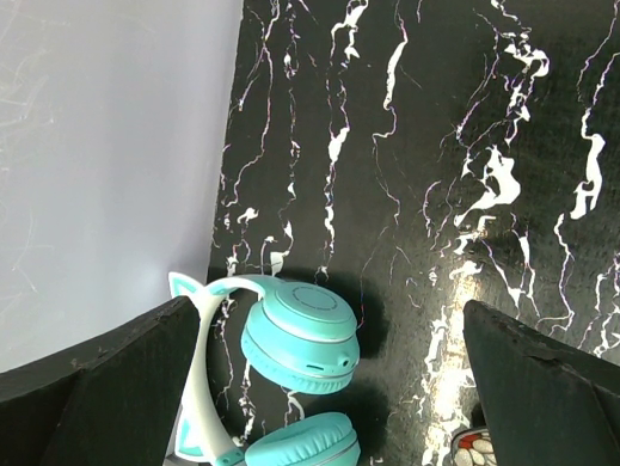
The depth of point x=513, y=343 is 11 centimeters.
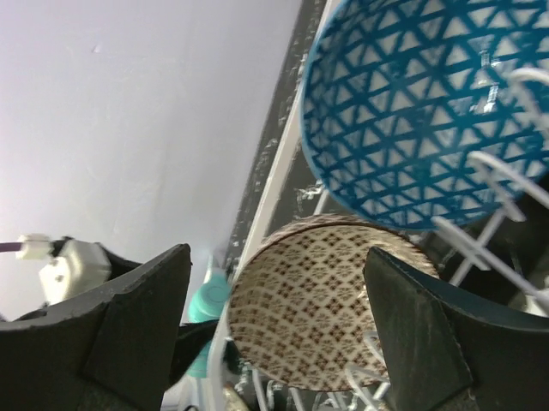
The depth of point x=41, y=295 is 63 centimeters.
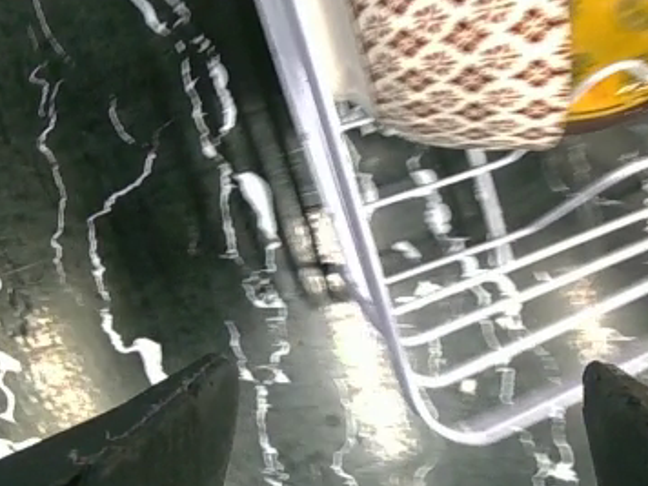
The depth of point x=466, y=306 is 31 centimeters.
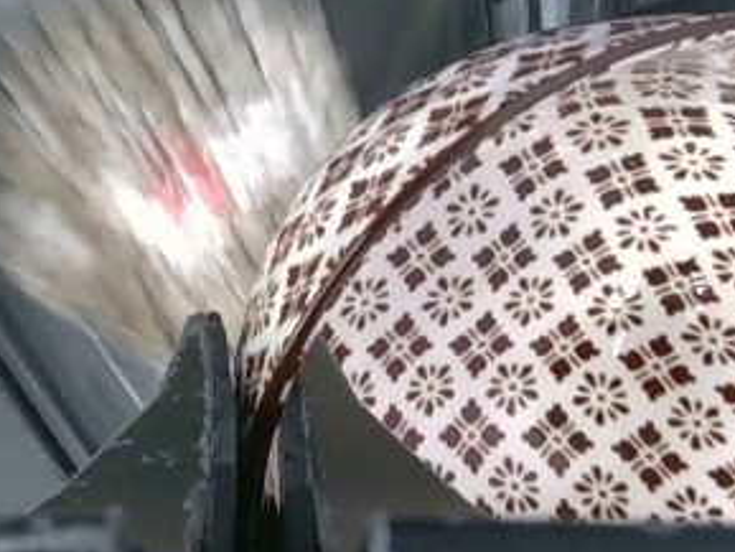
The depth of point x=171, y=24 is 34 centimeters.
